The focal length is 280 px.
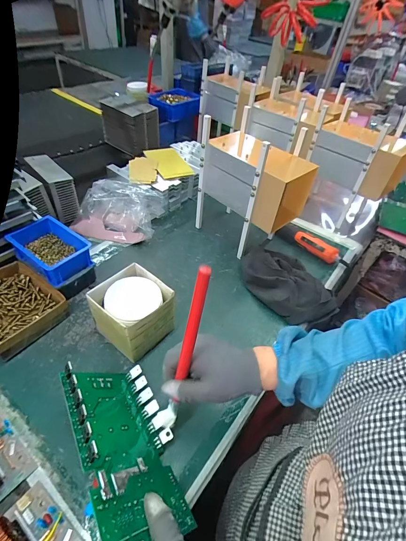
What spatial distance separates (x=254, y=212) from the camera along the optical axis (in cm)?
63.3

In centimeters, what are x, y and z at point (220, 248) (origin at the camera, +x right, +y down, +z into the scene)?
(4.7, -5.8, 75.6)

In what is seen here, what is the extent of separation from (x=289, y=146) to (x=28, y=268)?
2.659 ft

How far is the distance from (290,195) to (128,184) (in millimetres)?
420

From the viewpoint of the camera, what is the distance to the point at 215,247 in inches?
29.81

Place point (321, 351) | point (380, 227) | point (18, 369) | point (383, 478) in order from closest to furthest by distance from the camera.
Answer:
point (383, 478) → point (321, 351) → point (18, 369) → point (380, 227)

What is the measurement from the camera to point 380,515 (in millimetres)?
156

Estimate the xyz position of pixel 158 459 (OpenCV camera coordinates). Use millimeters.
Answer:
(-61, 260, 390)

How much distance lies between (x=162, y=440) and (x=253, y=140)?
2.113 feet

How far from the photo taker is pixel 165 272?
0.671 meters

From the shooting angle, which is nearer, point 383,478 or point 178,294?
point 383,478

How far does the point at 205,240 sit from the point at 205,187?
142 mm

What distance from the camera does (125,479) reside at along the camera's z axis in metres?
0.334

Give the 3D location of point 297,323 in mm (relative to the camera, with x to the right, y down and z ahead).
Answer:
(198, 111, 592)

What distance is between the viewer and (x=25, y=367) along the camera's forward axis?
0.485 metres

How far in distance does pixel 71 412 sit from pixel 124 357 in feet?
0.505

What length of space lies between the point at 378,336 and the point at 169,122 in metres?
1.155

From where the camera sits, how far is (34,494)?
36.8 cm

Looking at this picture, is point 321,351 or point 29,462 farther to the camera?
point 29,462

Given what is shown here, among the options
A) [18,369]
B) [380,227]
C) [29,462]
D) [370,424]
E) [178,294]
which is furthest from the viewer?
[380,227]

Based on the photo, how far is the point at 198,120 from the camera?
1.184 m

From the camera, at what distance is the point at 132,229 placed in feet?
2.428

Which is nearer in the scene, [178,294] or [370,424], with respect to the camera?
[370,424]
